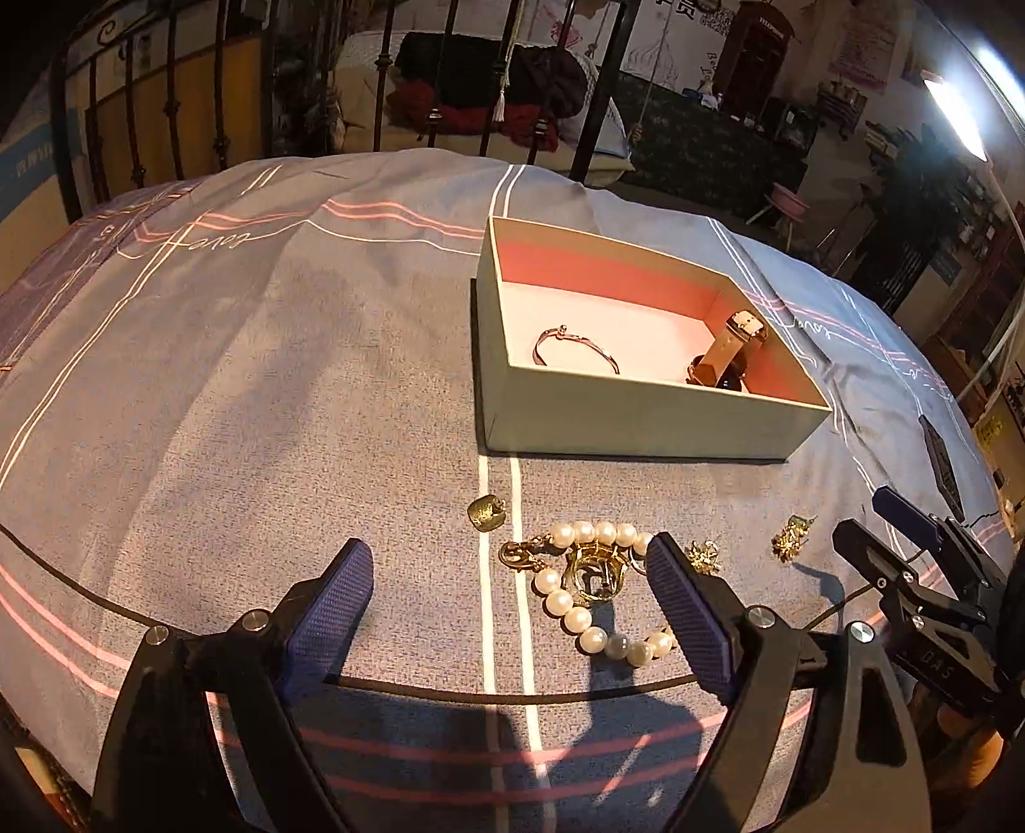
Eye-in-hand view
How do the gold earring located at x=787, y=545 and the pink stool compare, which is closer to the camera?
the gold earring
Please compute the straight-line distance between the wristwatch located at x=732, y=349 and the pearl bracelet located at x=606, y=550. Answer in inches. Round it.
approx. 6 in
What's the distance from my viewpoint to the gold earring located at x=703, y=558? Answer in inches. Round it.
approx. 6 in
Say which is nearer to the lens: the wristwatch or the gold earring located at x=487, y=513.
the gold earring
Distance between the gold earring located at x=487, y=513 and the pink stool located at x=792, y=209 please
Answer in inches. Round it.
approx. 125 in
